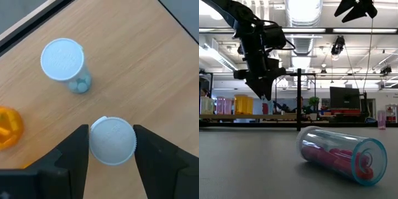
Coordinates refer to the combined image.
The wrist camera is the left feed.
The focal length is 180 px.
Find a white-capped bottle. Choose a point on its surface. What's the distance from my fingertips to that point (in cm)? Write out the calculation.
Where the fingertips would meet: at (111, 132), depth ≈ 11.0 cm
White-capped bottle: at (111, 140), depth ≈ 9.7 cm
Ahead = object depth - fingertip depth = 9.7 - 11.0 = -1.3 cm
Right of the fingertips ≈ -0.1 cm
Down from the fingertips ≈ 0.2 cm
Distance = √(ahead² + right² + down²) = √((-1.3)² + (-0.1)² + 0.2²) = 1.3 cm
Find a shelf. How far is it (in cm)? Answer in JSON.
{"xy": [182, 83], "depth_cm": 15.7}
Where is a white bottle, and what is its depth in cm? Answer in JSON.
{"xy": [63, 62], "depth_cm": 10.3}
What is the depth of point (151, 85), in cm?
15.9
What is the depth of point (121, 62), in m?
0.163
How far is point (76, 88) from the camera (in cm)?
15.9
